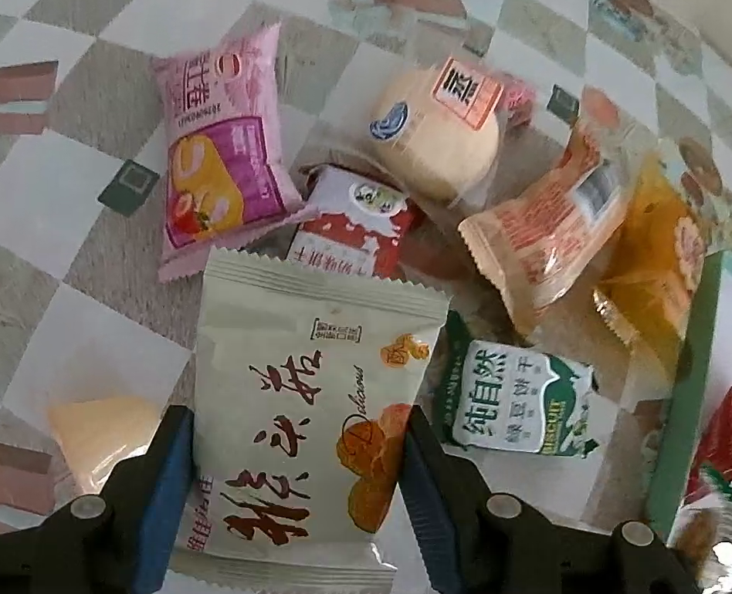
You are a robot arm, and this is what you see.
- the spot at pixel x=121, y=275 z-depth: 7 in
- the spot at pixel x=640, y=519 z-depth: 8 in
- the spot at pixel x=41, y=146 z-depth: 7 in
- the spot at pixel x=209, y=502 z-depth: 4 in
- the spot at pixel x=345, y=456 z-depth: 4 in
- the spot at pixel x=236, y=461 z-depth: 4 in
